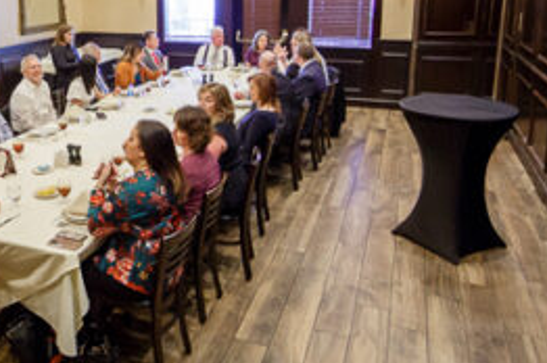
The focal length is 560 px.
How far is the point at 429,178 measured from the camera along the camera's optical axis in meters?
4.34

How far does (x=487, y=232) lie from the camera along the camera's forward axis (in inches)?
177

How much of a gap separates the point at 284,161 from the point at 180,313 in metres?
3.03

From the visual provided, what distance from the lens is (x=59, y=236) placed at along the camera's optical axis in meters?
2.49

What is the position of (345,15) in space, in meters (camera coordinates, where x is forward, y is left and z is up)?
(8.31, -0.97, 2.41)

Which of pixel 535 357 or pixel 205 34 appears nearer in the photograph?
pixel 535 357

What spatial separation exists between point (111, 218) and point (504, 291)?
8.60 feet

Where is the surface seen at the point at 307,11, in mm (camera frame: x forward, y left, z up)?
(8321, -463, 2509)

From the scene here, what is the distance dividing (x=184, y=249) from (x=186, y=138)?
0.55 meters

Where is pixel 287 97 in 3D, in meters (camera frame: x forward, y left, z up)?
(5.01, -0.08, 0.75)

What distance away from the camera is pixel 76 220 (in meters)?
2.62

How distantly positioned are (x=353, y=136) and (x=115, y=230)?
4.95 meters

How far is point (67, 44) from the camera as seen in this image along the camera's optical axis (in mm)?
6582

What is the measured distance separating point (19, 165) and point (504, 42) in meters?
6.39

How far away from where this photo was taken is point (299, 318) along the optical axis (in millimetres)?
3529

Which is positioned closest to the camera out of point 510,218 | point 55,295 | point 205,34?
point 55,295

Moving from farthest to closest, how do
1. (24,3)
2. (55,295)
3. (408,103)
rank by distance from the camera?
(24,3), (408,103), (55,295)

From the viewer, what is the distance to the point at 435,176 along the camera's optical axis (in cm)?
429

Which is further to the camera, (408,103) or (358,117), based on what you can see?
(358,117)

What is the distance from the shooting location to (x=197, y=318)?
11.2 feet

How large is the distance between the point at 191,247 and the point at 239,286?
869 mm

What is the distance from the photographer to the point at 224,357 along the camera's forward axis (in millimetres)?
3111

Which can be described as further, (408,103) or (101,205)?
(408,103)
